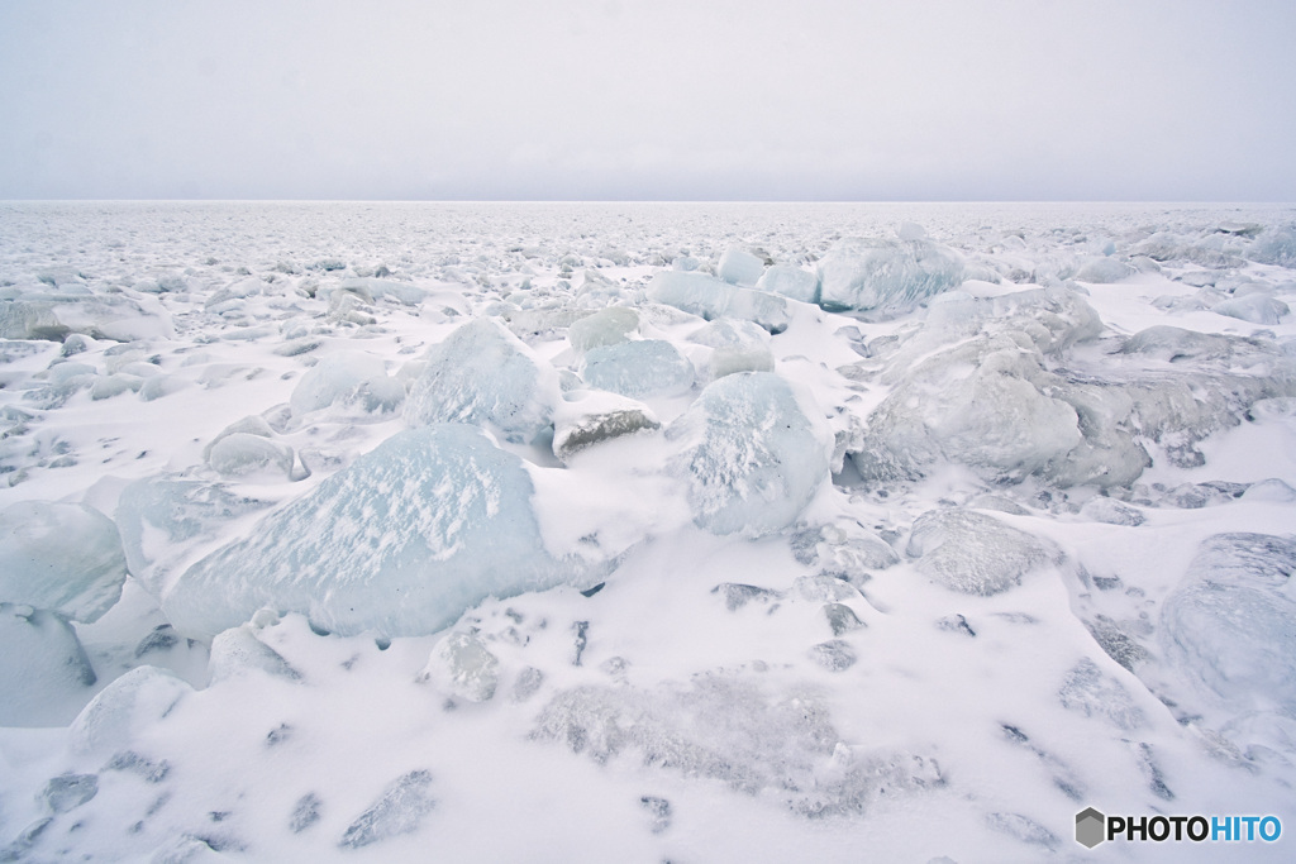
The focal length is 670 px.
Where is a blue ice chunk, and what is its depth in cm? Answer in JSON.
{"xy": [384, 544], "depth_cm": 199.3}
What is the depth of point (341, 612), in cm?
190.0
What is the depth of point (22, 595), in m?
1.932
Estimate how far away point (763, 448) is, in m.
2.422
